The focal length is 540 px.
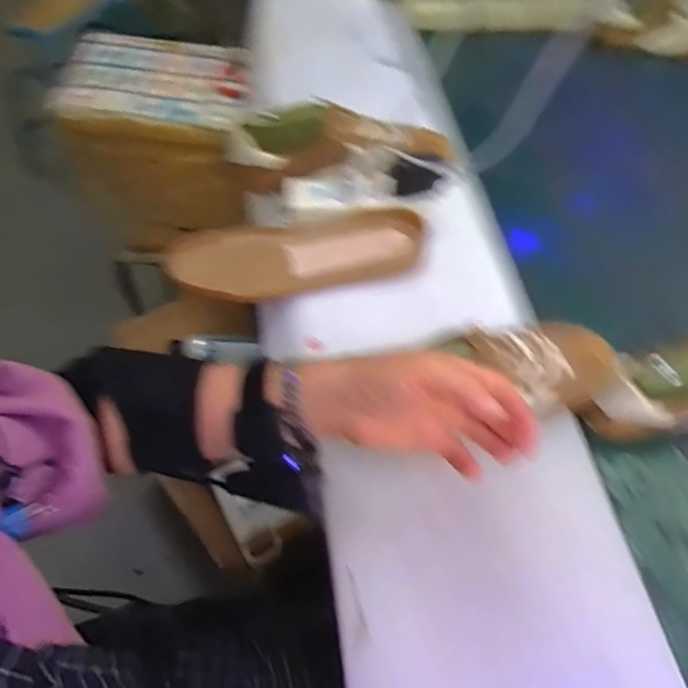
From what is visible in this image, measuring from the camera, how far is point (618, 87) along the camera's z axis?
3.426ft

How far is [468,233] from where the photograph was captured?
0.719m

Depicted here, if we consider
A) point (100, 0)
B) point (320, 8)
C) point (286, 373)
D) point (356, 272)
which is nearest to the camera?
point (286, 373)

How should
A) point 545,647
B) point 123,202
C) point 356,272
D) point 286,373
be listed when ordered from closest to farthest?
point 286,373 < point 545,647 < point 356,272 < point 123,202

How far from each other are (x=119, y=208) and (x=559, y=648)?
1031mm

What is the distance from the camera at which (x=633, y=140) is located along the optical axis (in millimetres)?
1097

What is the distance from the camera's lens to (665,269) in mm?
1239

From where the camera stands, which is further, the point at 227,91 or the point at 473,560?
the point at 227,91

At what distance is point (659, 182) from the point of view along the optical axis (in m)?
1.137

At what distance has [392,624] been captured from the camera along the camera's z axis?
1.481ft

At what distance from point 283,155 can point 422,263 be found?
0.668ft

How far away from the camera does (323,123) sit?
0.599 metres

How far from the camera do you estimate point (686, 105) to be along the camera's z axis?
3.445 feet

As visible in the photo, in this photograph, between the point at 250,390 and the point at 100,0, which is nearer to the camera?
the point at 250,390

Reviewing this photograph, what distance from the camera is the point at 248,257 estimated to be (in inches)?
22.39

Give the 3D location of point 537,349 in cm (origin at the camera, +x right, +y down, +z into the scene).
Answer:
(16.9, 0.4, 46.9)

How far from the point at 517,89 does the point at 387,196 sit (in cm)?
59.7

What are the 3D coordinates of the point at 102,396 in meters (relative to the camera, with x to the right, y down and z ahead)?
(-0.167, 0.036, 0.371)

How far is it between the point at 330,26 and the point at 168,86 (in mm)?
302

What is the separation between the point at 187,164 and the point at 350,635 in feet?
2.746

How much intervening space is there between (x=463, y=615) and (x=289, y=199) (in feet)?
1.496

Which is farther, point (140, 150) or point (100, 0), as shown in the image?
point (100, 0)

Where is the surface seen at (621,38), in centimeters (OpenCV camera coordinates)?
(51.8, -57.1, 100.3)
